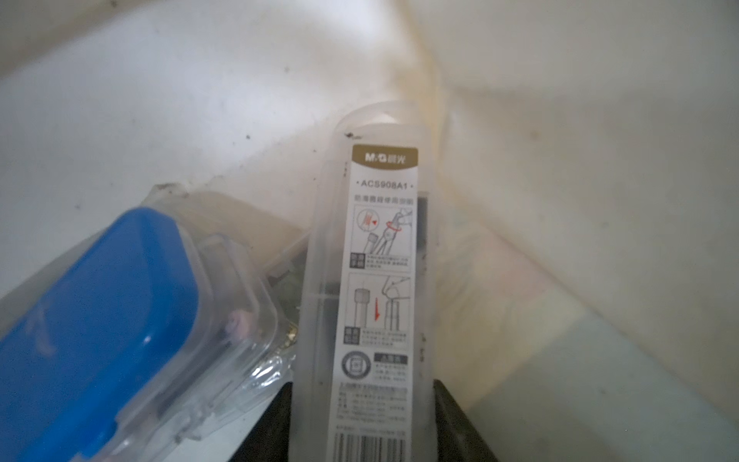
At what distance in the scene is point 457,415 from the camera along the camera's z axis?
2.75 inches

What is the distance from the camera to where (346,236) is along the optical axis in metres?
0.085

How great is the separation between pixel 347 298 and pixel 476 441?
4.6 centimetres

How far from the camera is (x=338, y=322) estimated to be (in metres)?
0.080

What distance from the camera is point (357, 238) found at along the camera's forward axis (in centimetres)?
8.5

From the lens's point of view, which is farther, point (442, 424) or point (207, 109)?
point (207, 109)

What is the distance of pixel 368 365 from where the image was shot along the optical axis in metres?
0.076

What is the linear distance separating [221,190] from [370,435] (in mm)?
91

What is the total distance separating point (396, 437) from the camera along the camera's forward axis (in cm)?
7.1

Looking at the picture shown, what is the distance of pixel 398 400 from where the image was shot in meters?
0.073

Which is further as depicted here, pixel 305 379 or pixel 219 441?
pixel 219 441

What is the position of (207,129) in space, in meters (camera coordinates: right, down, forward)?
(-0.057, -0.039, 0.097)

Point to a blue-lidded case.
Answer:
[99,319]

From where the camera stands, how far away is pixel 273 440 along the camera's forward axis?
2.51 inches

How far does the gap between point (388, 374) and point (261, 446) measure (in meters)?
0.036

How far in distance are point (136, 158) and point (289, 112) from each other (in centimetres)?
5.8

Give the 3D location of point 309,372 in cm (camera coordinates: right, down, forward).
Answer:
(-1.6, 3.8, 8.1)
